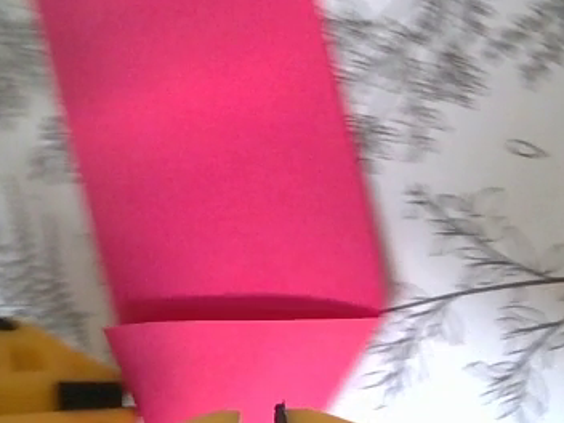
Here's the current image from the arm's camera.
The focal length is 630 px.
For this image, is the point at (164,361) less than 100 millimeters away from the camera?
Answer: no
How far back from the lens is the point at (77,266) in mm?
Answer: It's roughly 199 millimeters from the lens.
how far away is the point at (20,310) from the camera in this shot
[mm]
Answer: Its depth is about 230 millimeters.
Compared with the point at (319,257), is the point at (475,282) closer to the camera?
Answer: yes
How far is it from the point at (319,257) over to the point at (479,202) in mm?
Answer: Around 38 millimeters.
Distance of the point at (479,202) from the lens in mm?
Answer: It's 113 millimeters away.
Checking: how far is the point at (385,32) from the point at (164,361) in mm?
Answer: Looks like 105 millimeters.
